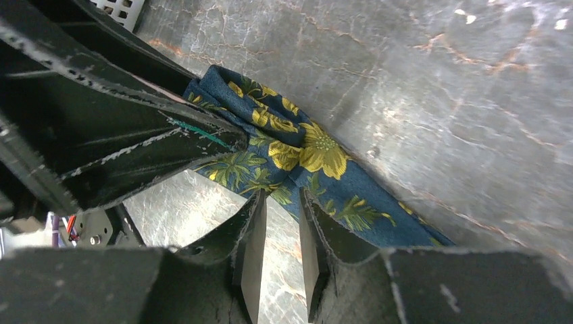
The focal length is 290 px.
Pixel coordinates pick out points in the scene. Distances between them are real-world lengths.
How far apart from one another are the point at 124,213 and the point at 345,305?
0.994 feet

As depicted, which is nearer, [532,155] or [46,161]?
[46,161]

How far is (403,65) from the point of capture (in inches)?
5.77

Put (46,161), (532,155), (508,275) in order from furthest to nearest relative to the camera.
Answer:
(532,155), (46,161), (508,275)

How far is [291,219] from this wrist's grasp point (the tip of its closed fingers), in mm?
42

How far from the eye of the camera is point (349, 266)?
0.042 m

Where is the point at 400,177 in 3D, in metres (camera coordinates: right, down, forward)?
(0.059, 0.008, 0.149)

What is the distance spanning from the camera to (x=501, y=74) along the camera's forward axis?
0.125 meters

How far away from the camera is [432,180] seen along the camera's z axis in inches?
5.55

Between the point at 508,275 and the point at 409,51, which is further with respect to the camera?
the point at 409,51

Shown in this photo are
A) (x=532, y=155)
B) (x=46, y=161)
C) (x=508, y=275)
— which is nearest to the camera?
(x=508, y=275)

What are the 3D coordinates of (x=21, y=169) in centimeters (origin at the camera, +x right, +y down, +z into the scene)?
(-8.8, 0.2, 9.7)

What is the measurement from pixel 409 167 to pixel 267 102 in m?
0.082

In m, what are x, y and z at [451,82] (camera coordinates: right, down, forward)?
(0.077, -0.038, 0.135)

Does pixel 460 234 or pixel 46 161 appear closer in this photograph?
pixel 46 161

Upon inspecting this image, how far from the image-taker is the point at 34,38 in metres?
0.079

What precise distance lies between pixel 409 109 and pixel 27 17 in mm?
149

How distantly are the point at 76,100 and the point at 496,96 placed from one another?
0.167 metres

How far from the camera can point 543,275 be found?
0.032 m

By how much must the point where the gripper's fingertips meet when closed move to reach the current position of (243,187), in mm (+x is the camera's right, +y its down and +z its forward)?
(-21, -4, 9)

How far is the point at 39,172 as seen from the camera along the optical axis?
0.328 feet

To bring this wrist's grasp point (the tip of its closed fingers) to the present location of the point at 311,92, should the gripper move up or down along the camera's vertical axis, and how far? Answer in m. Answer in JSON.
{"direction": "up", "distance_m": 0.059}

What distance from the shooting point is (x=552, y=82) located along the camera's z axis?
0.380 feet

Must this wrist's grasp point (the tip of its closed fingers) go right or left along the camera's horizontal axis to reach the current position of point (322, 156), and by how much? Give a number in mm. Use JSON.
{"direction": "right", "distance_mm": 22}

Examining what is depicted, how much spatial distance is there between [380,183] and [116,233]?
0.274m

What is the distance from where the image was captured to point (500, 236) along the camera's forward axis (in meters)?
0.127

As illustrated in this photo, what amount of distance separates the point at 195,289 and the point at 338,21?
6.39 inches
